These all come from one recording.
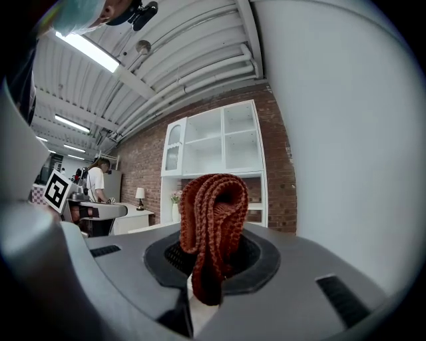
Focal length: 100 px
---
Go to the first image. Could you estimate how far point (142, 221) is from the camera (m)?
The camera sees point (142, 221) at a depth of 1.214m.
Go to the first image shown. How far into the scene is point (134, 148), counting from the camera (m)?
Relative to the camera, point (134, 148) sits at a depth of 2.117m.
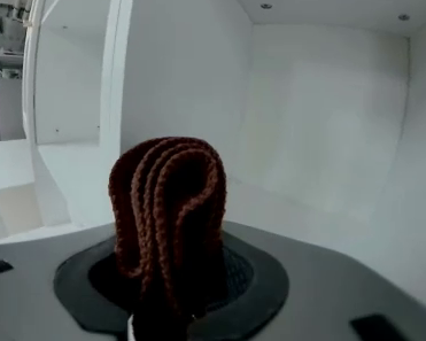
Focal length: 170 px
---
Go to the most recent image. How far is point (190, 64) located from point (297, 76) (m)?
Straight-line distance, point (190, 64) to point (297, 76): 0.192m.
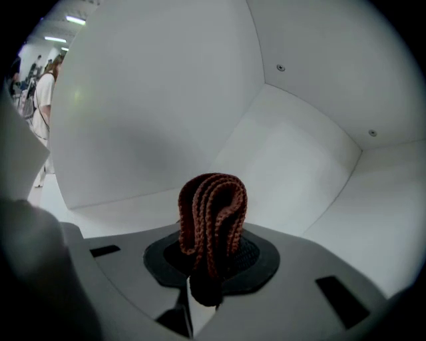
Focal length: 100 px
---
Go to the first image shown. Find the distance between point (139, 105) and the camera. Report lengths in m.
Judging by eye, point (139, 105) is 1.784m from the camera.
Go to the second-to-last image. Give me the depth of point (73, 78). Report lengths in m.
Relative to the camera, point (73, 78) sits at a depth of 0.324m.
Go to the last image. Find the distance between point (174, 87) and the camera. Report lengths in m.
From where the picture was taken, point (174, 87) is about 0.071m away.
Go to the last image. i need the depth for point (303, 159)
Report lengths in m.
Point (303, 159) has a depth from the camera of 0.150m.
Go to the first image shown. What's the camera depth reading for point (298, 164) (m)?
From where the picture was taken, point (298, 164) is about 0.733m away.
